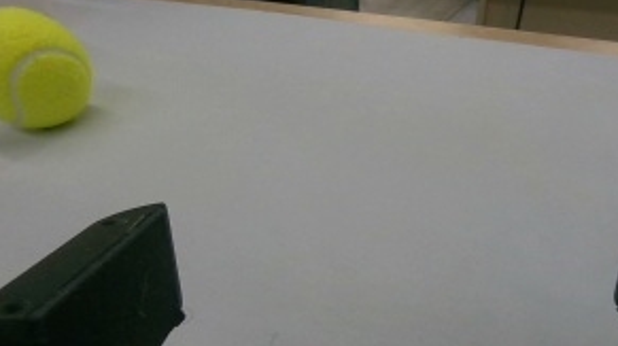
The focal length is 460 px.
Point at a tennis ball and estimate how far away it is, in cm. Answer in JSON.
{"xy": [22, 73], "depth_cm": 24.7}
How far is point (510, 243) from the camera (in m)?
0.199
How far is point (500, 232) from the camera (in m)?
0.204
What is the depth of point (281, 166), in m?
0.249
